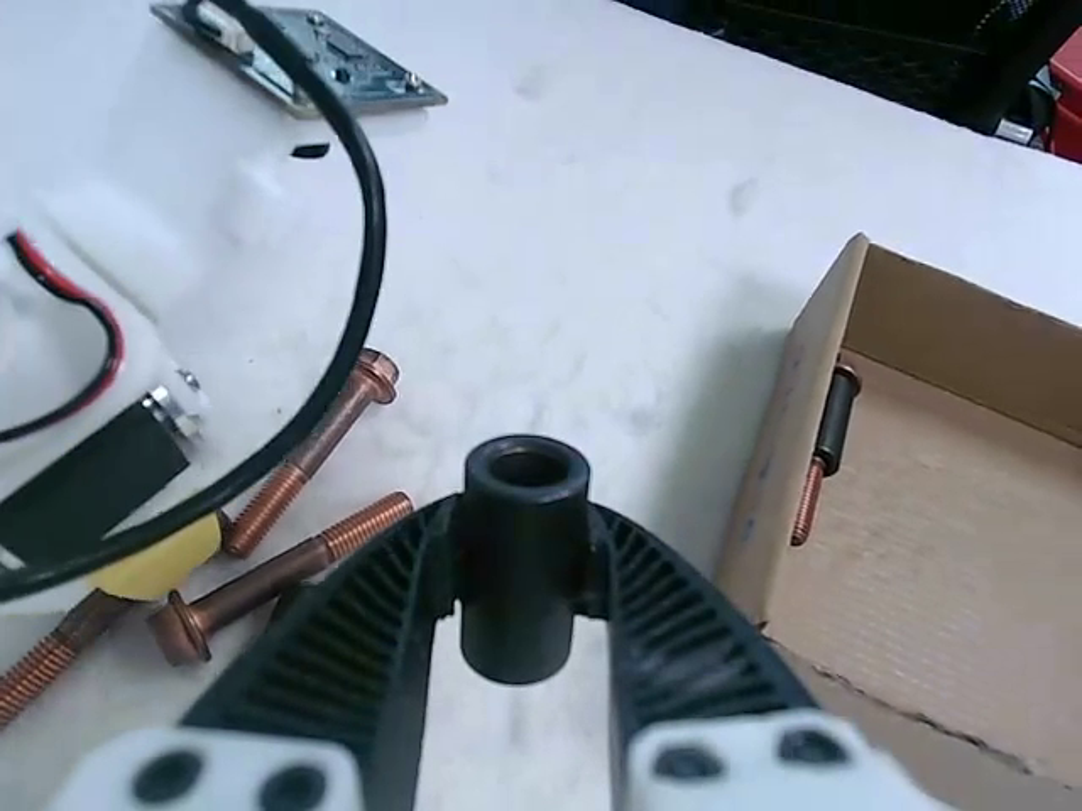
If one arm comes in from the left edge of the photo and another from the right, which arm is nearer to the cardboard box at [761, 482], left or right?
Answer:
right
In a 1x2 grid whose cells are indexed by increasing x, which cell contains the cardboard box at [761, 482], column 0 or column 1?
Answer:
column 1
